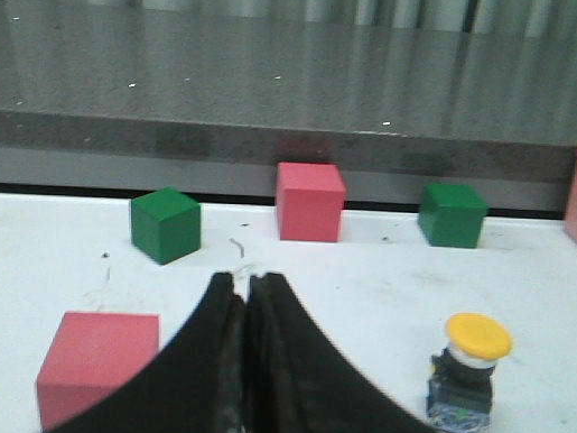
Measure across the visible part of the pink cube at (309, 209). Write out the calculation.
Actual size ≈ 7.9 cm
Edges: (308, 240), (311, 164)
Size in pixels = √((311 - 308)² + (240 - 164)²) = 76 px
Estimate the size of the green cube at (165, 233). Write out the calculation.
Actual size ≈ 7.1 cm
Edges: (165, 187), (165, 263)
Size in pixels = 263 - 187 = 76 px
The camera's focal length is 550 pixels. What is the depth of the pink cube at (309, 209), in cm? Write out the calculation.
Distance = focal length × actual size / size in pixels = 550 × 7.9 / 76 = 57.2 cm
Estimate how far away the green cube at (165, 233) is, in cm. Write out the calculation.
Distance = focal length × actual size / size in pixels = 550 × 7.1 / 76 = 51.4 cm
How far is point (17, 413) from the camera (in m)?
0.35
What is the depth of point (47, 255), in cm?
50.0
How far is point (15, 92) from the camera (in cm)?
60.1
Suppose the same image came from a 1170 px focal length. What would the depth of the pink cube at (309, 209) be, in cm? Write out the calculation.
Distance = focal length × actual size / size in pixels = 1170 × 7.9 / 76 = 121.6 cm
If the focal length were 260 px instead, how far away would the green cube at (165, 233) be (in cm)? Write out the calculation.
Distance = focal length × actual size / size in pixels = 260 × 7.1 / 76 = 24.3 cm
